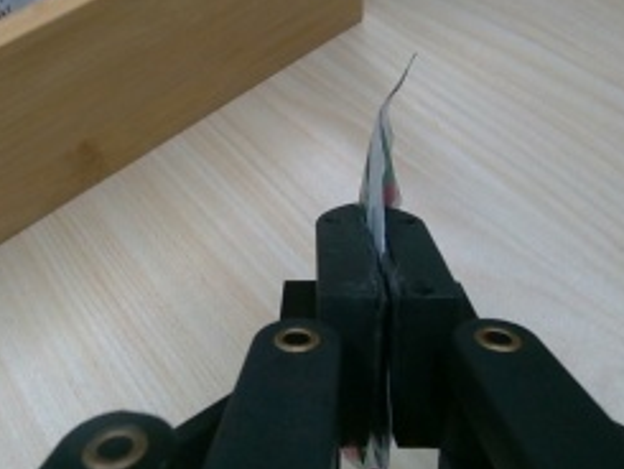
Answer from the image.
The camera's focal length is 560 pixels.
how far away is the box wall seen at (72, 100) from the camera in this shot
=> 0.195 m
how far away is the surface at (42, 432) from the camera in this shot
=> 0.181 m
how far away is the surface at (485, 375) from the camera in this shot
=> 0.064 m
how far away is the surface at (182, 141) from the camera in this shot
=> 0.239 m
